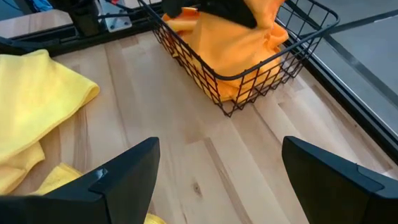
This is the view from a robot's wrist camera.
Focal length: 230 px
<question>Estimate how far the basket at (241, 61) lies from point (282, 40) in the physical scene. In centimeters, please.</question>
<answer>Approx. 11.4 cm</answer>
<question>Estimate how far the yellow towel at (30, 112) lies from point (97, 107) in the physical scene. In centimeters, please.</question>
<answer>Approx. 9.8 cm</answer>
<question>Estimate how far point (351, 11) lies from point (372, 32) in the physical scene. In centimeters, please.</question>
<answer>Approx. 30.1 cm</answer>
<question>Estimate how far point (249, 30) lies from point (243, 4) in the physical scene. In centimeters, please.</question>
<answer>Approx. 3.8 cm</answer>
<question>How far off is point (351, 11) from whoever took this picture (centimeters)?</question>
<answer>Approx. 195.0 cm</answer>
